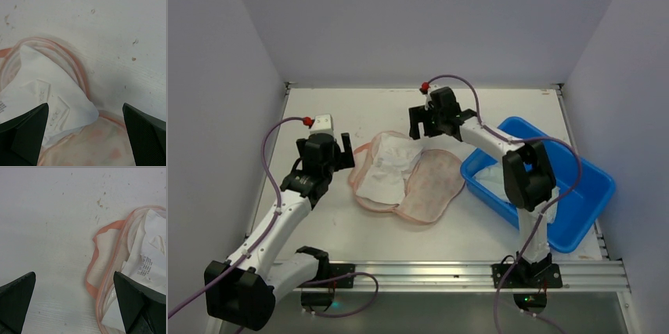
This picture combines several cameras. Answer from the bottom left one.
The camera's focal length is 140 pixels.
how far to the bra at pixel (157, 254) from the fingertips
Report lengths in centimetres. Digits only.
20.6
